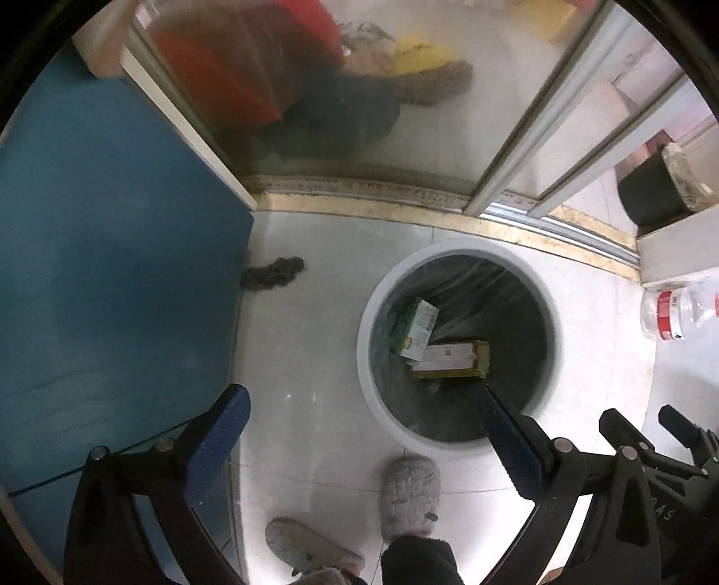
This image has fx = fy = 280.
(1) Find the distance between the spot at (385, 173) and the spot at (489, 481). Give it in metres.
Solution: 0.715 m
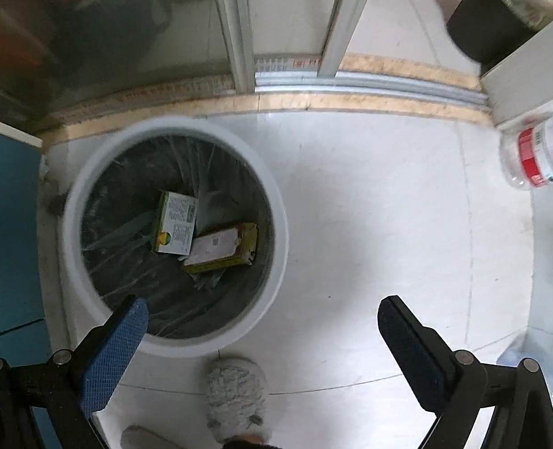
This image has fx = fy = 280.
(2) Find the distance between the spot at (438, 88) and the spot at (30, 199). Give it in metres.
Solution: 0.920 m
